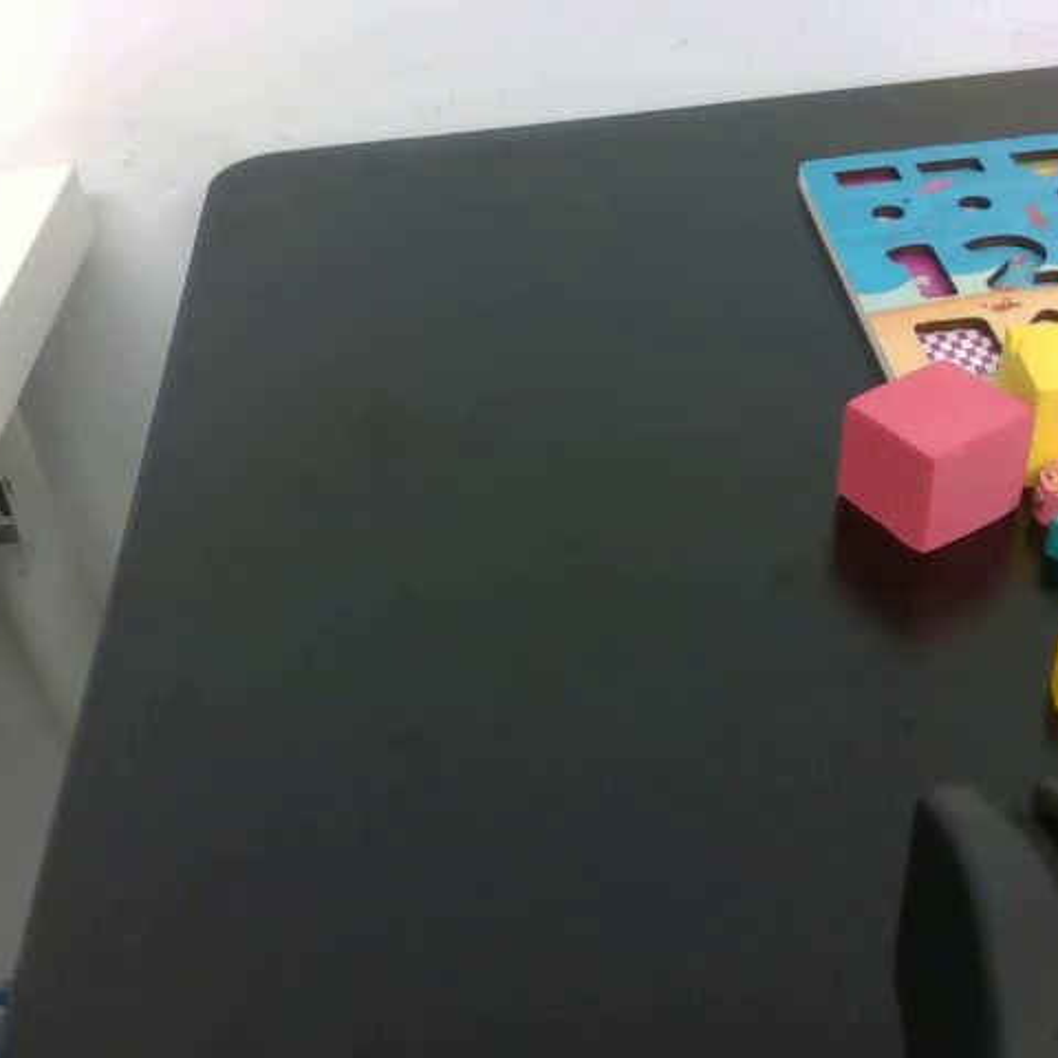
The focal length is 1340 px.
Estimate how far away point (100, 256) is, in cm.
70.1
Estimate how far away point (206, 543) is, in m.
0.429
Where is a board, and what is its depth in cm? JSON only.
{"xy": [962, 243], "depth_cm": 52.8}
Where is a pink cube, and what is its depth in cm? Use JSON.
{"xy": [937, 441], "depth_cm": 38.0}
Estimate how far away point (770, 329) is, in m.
0.498
